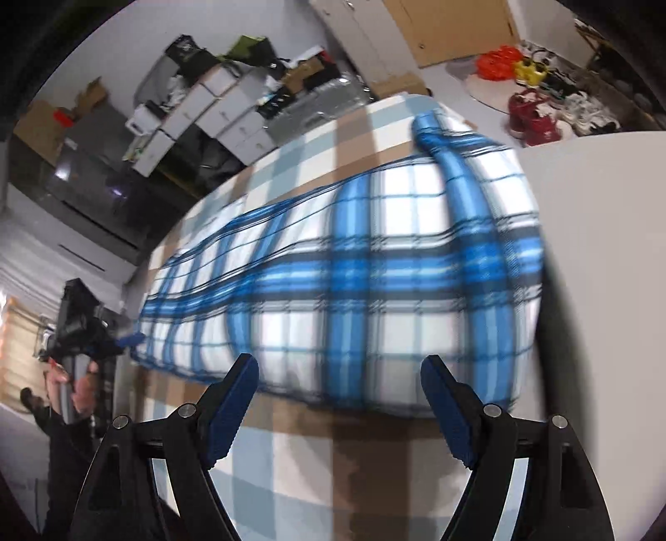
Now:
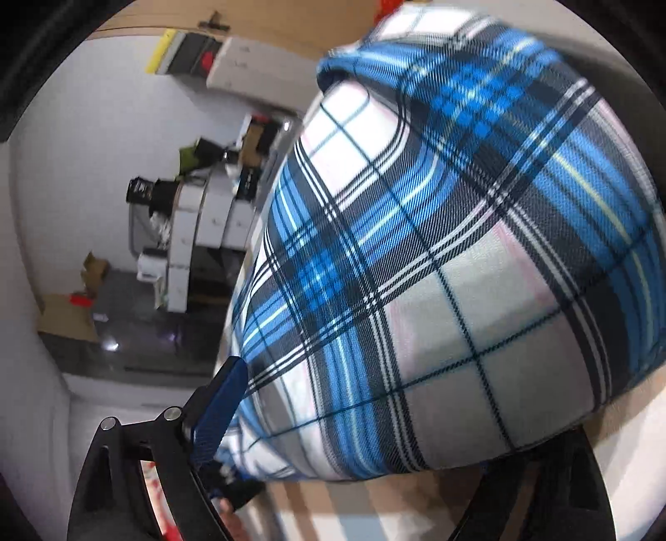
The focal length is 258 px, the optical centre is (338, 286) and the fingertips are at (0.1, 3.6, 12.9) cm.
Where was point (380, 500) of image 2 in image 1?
[280, 421]
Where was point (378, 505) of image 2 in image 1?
[275, 424]
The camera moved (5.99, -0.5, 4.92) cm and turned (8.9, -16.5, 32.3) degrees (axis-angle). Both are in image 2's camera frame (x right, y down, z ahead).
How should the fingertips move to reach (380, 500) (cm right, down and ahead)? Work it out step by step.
In image 1: (280, 421)
Lens distortion: too large to triangulate
Depth: about 13.9 cm
Right of the camera: about 3.1 cm
Down from the camera: about 15.8 cm
From the fingertips = (right, down, depth) - fingertips = (3.1, 15.8, 13.9) - (0.1, 3.6, 12.9) = (3.0, 12.2, 1.0) cm
Between the fingers? no
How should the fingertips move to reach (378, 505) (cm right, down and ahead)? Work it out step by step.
In image 1: (275, 424)
Lens distortion: too large to triangulate
Depth: about 13.9 cm
Right of the camera: about 3.0 cm
Down from the camera: about 16.4 cm
From the fingertips = (right, down, depth) - fingertips = (3.0, 16.4, 13.9) - (0.1, 3.6, 12.9) = (2.9, 12.8, 1.0) cm
Between the fingers? no
